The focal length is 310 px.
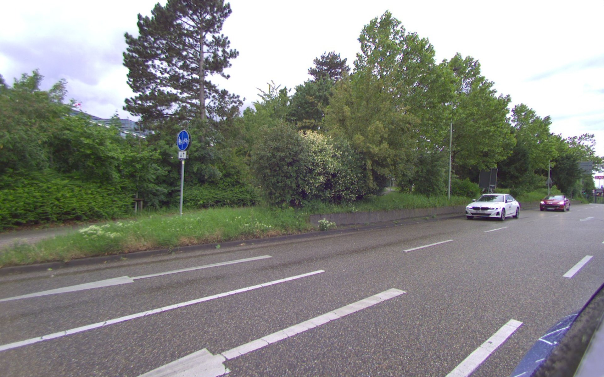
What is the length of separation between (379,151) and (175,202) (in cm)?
1121

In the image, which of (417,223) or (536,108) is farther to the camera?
(536,108)

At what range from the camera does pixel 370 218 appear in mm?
13525

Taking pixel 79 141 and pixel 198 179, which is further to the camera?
pixel 198 179

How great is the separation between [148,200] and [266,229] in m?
9.37

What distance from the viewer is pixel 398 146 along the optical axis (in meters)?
15.1

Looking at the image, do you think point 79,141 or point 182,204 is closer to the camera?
point 79,141

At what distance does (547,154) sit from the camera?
34.2 meters

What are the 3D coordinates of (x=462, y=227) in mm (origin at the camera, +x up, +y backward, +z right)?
(-1697, -12771, 6722)

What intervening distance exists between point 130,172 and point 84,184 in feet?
6.62

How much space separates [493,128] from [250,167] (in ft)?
61.4

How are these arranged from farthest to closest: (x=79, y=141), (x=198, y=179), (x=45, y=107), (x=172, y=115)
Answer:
(x=172, y=115)
(x=198, y=179)
(x=45, y=107)
(x=79, y=141)

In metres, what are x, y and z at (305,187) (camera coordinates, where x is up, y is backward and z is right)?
(-0.07, -11.85, 0.30)

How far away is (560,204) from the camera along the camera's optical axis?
26.5 meters

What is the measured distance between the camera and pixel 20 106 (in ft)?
37.0

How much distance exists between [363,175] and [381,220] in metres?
2.25

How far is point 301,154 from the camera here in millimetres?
11346

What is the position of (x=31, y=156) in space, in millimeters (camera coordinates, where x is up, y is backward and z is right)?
(883, -10135, -8656)

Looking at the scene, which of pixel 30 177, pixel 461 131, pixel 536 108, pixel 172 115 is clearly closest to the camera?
pixel 30 177

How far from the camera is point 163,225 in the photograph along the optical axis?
7964 mm

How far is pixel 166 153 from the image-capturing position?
17797 mm

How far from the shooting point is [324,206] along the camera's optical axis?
1176cm

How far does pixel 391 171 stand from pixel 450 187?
772 cm
